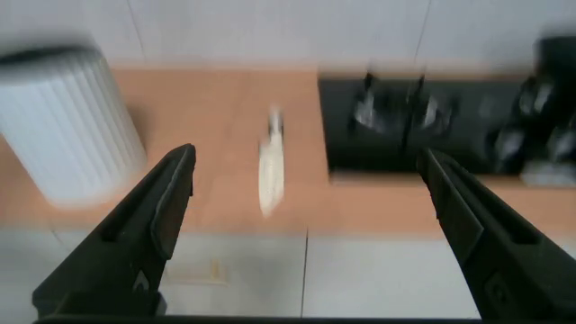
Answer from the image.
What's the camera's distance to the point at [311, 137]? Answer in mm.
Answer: 543 mm
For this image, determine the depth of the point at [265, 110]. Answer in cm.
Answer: 62.0 cm
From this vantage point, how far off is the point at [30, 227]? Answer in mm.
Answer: 419 mm
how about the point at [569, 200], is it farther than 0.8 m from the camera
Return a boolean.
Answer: false
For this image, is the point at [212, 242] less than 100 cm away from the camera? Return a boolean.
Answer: true
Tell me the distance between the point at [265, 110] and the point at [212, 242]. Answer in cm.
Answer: 29.3 cm
